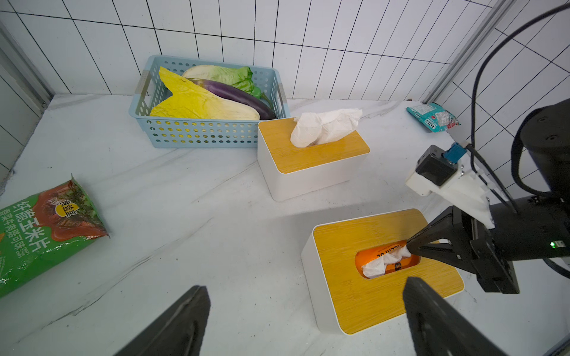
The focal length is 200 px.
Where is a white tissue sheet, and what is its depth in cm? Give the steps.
Location: (323, 128)
Edges: (293, 131), (357, 124)
Apparent size = √((357 − 293)² + (131 − 124)²) = 64 px
Real size ≈ 11.8 cm
Depth = focal length × real size / apparent size = 200 × 11.8 / 64 = 36.9 cm
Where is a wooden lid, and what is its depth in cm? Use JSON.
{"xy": [294, 158], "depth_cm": 35.7}
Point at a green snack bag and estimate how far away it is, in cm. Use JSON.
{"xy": [58, 218], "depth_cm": 27.8}
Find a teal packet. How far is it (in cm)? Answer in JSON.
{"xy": [432, 115], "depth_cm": 67.8}
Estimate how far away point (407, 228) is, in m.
0.327
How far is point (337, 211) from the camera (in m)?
0.427
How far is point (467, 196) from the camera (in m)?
0.205
